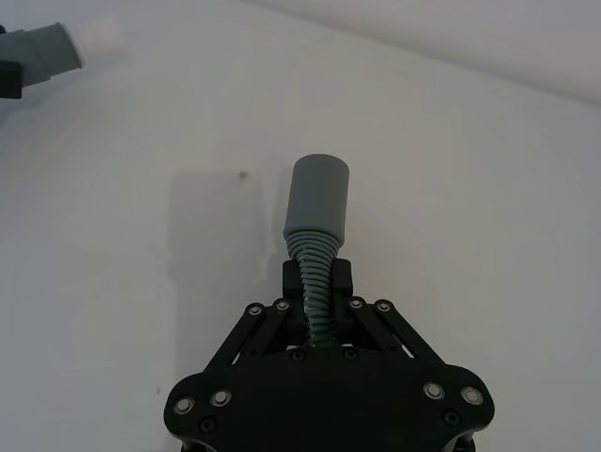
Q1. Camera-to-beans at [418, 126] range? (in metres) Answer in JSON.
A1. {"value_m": null}

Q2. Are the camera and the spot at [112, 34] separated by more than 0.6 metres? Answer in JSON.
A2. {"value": false}

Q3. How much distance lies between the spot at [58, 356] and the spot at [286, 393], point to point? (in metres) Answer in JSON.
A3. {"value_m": 0.121}

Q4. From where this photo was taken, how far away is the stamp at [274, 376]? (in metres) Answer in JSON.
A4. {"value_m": null}

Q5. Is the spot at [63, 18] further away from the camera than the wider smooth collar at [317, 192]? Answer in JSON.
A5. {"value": true}

